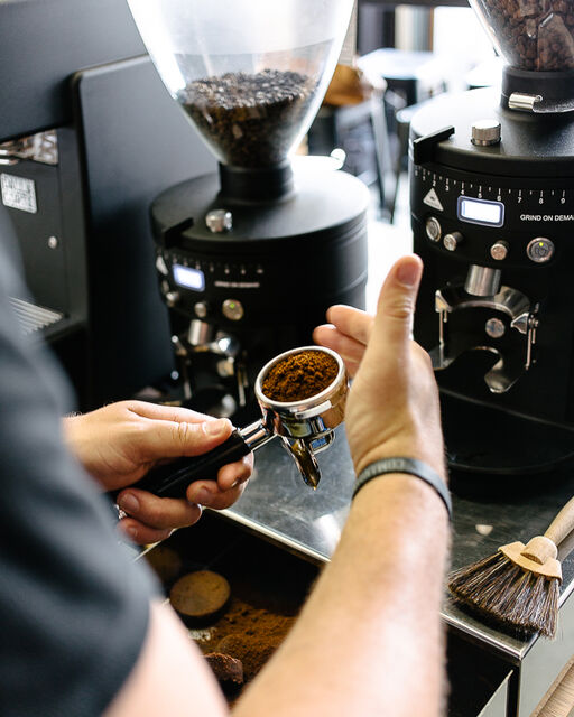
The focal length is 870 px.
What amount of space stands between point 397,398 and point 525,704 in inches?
16.3

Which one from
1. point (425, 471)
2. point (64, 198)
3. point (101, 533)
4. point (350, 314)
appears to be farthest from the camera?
point (64, 198)

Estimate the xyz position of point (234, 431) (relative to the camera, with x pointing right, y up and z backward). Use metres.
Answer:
(-0.06, -0.08, -0.93)

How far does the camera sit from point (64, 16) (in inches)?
47.3

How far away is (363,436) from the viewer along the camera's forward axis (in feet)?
2.45

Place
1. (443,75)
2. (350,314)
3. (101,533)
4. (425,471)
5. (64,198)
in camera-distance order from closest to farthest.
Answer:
(101,533)
(425,471)
(350,314)
(64,198)
(443,75)

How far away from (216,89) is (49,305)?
49 centimetres

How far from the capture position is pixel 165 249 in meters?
1.18

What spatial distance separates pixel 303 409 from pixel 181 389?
647mm

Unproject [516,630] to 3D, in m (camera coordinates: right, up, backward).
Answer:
(0.24, -0.28, -0.90)

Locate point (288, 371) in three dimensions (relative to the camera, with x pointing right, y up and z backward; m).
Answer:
(0.00, -0.01, -0.90)

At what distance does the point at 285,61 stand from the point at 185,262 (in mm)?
301

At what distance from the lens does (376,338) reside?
739 mm

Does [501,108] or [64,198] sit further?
[64,198]

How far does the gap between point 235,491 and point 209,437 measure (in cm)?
10

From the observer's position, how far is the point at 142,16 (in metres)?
1.14

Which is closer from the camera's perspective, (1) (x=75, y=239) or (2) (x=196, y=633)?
(2) (x=196, y=633)

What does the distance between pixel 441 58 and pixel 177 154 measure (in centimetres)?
279

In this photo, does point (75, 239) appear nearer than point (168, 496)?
No

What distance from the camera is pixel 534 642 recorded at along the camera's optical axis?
0.90m

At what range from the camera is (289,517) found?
3.63ft

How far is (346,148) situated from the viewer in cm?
458

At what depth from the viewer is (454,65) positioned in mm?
3961
